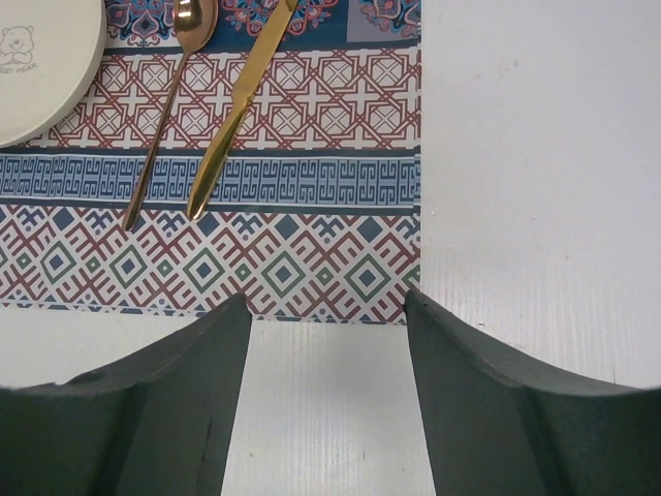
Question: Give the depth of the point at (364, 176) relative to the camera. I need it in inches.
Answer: 11.9 inches

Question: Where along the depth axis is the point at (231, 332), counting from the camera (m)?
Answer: 0.122 metres

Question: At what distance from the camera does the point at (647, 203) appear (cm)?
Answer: 27.4 centimetres

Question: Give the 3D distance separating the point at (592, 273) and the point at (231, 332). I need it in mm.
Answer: 258 millimetres

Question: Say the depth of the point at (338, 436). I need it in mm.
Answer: 280 millimetres

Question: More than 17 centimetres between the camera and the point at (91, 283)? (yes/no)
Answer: Yes

